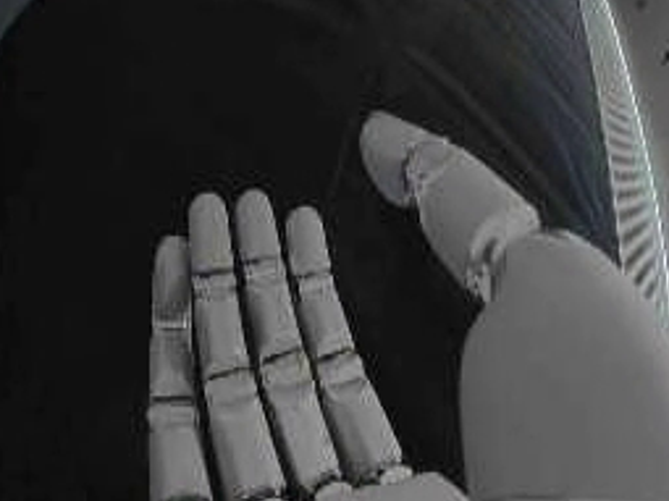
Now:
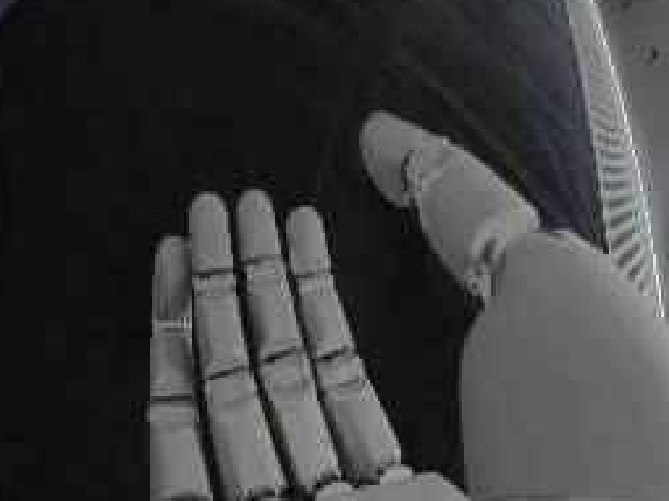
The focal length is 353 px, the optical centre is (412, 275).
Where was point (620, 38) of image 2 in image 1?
[633, 39]
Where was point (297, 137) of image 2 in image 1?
[313, 132]
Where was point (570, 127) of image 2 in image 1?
[583, 127]
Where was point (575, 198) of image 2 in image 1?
[588, 197]
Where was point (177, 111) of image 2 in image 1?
[194, 104]
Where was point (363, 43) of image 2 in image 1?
[378, 40]
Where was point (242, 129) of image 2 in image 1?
[259, 123]
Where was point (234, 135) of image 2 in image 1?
[251, 128]
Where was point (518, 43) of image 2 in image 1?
[531, 42]
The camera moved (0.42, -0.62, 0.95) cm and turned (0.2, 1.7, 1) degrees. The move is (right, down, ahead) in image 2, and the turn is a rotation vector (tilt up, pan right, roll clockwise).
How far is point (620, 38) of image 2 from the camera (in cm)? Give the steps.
Match in image 1: (633, 39)
Lens distortion: too large to triangulate
Depth by eye ≈ 188.8 cm
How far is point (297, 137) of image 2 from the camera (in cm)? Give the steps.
Match in image 1: (313, 132)
Lens distortion: too large to triangulate
Depth by eye ≈ 69.9 cm
